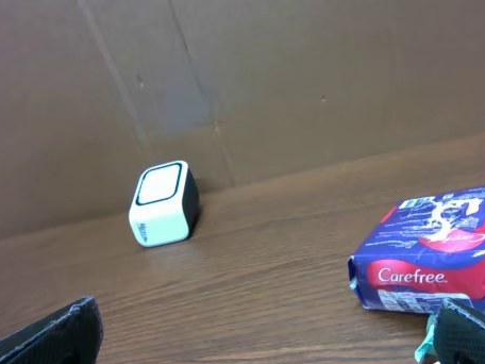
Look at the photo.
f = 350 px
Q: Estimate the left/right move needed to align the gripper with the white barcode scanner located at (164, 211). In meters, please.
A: Left 0.155 m.
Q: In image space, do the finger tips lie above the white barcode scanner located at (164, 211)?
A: No.
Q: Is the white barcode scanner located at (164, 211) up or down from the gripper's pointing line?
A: Down.
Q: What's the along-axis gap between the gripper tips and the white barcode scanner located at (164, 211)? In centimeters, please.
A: ~38.4 cm.
